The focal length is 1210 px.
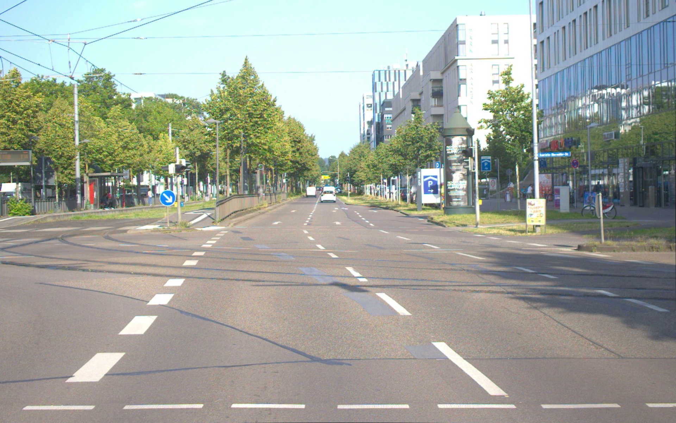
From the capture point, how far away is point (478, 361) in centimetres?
1032

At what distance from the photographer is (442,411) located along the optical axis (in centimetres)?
808

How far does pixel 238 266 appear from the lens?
2229cm

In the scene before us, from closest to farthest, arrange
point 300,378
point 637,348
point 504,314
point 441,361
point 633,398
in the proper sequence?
point 633,398, point 300,378, point 441,361, point 637,348, point 504,314

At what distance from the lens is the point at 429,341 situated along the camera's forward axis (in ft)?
37.8

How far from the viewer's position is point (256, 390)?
882cm

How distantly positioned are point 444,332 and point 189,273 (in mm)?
9267

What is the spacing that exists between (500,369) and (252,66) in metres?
66.3

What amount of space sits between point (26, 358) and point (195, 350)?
4.89 feet

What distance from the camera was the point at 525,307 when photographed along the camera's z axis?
14.5 m

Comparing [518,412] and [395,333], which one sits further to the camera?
[395,333]

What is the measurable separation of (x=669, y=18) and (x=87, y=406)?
66.0 meters

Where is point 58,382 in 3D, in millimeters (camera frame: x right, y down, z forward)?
(-2130, 1336, 9276)

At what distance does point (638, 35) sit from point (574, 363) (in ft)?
230

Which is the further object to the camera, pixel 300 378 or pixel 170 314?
pixel 170 314

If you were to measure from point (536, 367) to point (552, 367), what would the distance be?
14cm

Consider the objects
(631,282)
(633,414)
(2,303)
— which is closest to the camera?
(633,414)

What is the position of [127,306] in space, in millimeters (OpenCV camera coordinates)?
(-2572, 1221, 14885)

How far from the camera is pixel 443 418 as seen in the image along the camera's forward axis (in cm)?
785

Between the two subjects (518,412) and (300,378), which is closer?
(518,412)

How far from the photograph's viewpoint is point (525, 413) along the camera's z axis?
26.2ft

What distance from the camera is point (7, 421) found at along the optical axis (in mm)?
7833

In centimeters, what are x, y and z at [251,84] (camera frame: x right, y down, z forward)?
(-518, -753, 7464)
